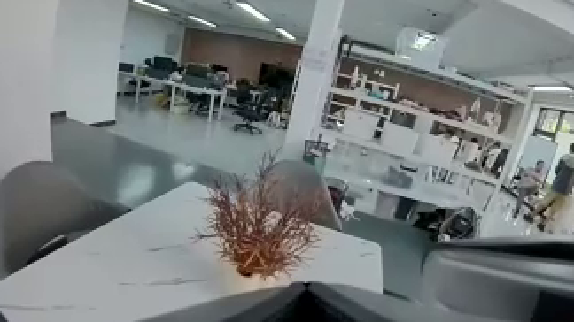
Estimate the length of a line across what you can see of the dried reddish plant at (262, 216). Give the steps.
Real span ≈ 16.3 cm
Edges: (224, 259), (287, 189)
Span in the image = √((287 - 224)² + (259 - 189)²) = 94 px
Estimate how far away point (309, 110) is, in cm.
242.7
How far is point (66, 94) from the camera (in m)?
3.163
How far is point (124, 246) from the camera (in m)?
0.529
